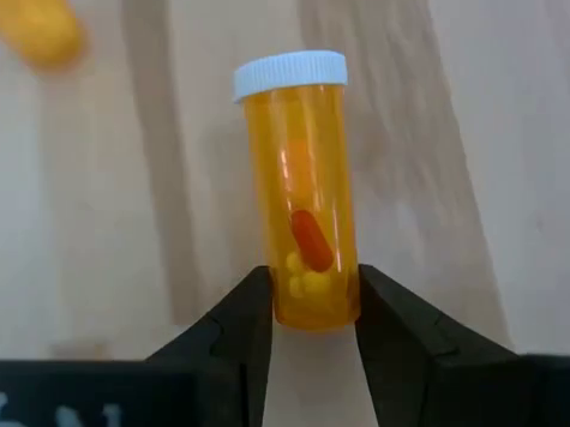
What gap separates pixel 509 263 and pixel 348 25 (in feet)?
0.299

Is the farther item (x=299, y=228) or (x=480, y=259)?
(x=480, y=259)

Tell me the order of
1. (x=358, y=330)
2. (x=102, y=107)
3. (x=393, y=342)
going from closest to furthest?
1. (x=393, y=342)
2. (x=358, y=330)
3. (x=102, y=107)

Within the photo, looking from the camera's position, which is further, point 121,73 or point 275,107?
point 121,73

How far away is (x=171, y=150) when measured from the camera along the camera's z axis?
4.58 inches

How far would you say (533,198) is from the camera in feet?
0.408

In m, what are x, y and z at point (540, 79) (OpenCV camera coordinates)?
(0.086, -0.045, 0.132)

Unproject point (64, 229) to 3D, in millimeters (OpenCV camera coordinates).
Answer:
(-64, 5, 109)

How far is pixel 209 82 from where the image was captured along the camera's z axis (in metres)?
0.121

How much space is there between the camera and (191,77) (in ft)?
0.396

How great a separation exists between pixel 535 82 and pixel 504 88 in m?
0.011

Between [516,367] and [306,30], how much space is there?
115mm

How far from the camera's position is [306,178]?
0.290ft

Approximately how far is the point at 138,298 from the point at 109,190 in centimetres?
3.3

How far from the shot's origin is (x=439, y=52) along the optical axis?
13.0cm

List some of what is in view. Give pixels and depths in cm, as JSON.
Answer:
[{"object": "orange bottle", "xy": [306, 192], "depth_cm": 8.9}]

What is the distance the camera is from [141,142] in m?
0.116

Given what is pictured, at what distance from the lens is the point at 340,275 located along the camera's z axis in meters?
0.092
